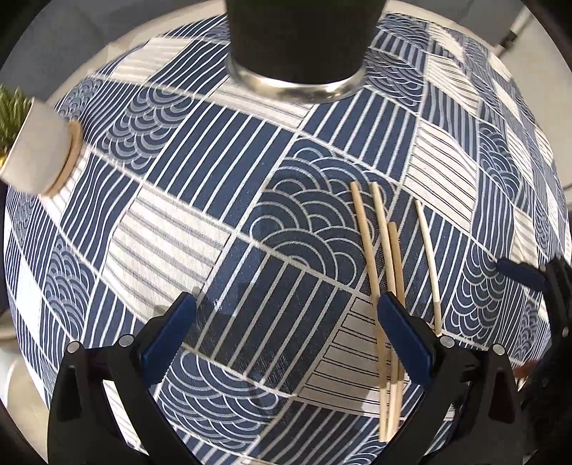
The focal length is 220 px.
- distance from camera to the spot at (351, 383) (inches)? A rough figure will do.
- 5 inches, roughly.
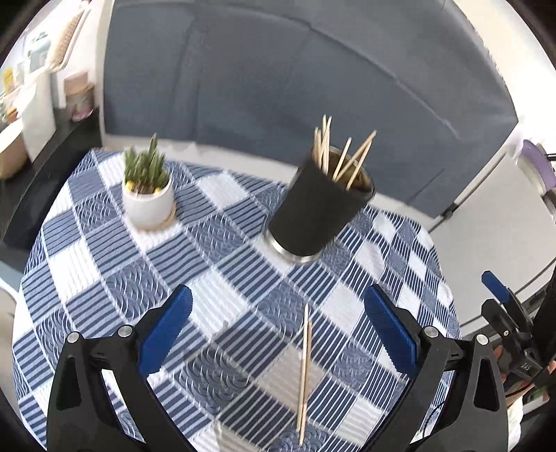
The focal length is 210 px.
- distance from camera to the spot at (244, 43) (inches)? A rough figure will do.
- 10 inches, roughly.
